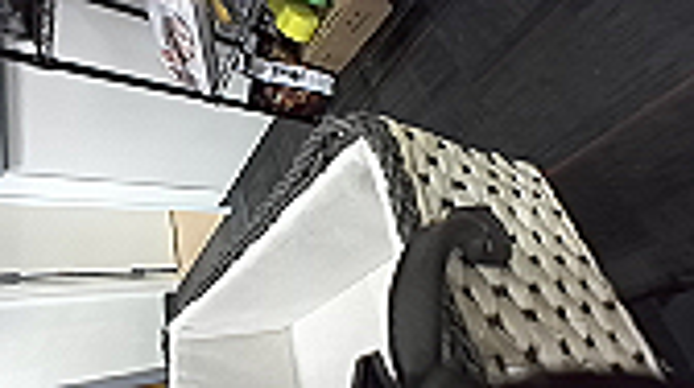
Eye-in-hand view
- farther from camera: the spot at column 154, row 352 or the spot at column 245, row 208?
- The spot at column 154, row 352
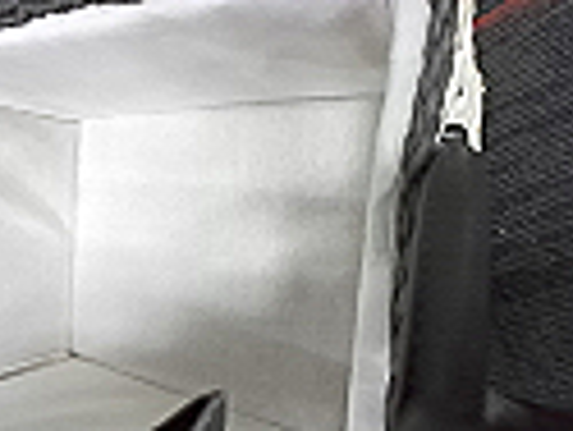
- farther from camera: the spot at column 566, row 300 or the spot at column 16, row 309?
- The spot at column 16, row 309
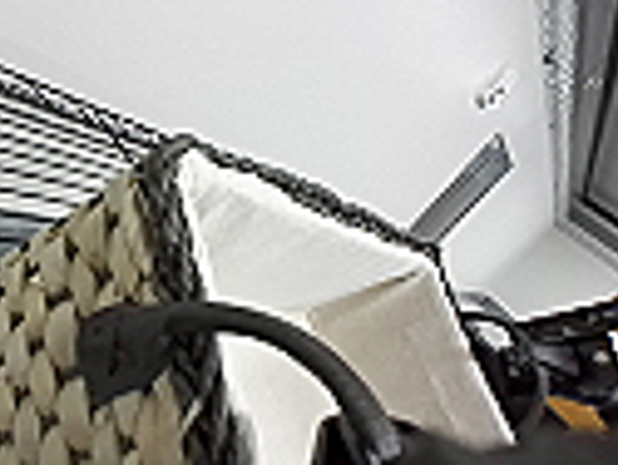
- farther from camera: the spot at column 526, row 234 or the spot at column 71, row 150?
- The spot at column 526, row 234
